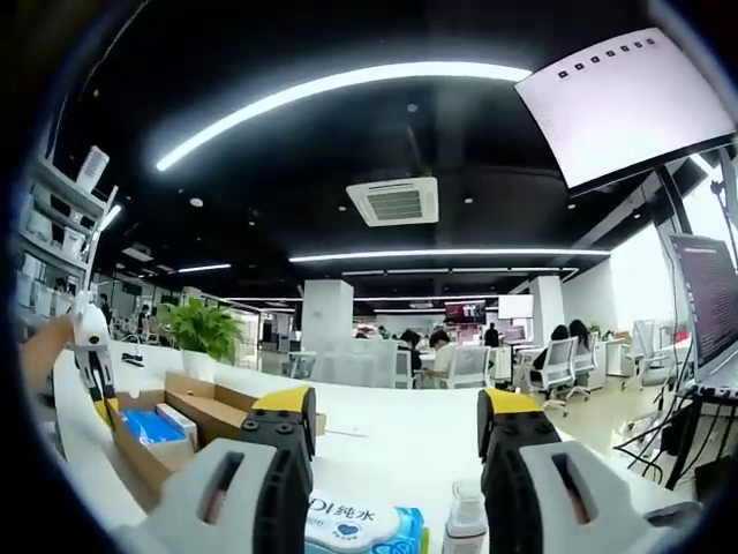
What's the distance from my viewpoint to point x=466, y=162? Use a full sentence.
The camera's distance to point x=466, y=162 comes out to 228 cm.
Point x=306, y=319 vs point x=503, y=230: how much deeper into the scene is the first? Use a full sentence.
From the viewpoint, point x=306, y=319 is farther than point x=503, y=230 by approximately 159 cm.
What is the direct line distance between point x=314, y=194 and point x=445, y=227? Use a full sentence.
The distance of point x=314, y=194 from point x=445, y=227 is about 193 cm.
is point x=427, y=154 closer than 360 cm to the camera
Yes
